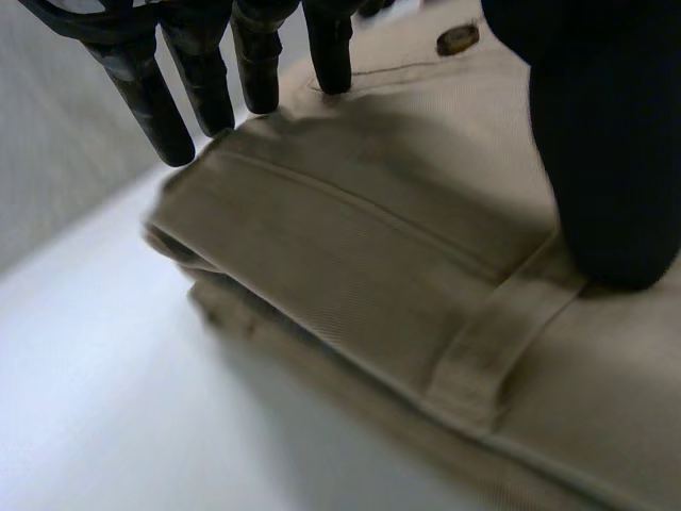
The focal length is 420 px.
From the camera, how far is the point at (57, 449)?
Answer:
7.5 inches
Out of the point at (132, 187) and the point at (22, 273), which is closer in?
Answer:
The point at (22, 273)
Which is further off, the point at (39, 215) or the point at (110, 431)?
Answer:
The point at (39, 215)
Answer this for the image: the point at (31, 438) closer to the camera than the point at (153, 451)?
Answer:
No
